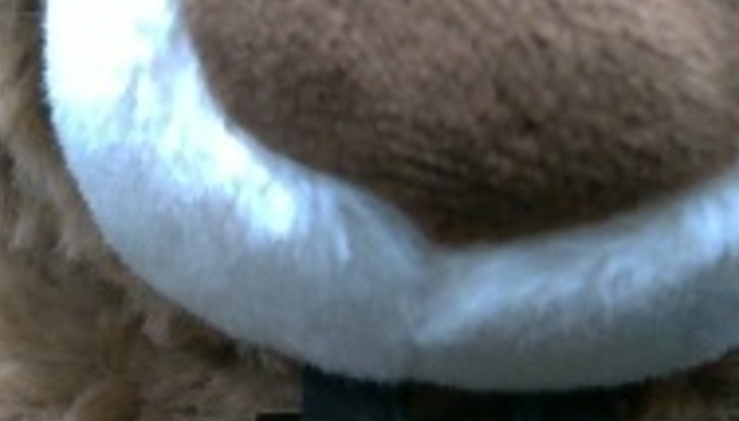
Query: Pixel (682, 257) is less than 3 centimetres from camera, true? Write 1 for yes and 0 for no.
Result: 0
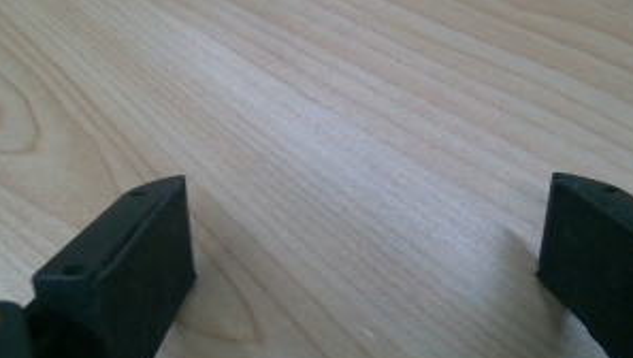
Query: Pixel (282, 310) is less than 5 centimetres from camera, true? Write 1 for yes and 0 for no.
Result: 0
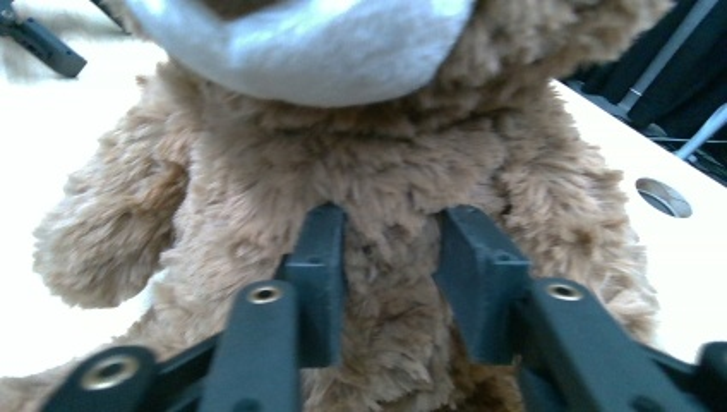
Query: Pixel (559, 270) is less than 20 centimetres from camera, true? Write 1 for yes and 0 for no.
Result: 1
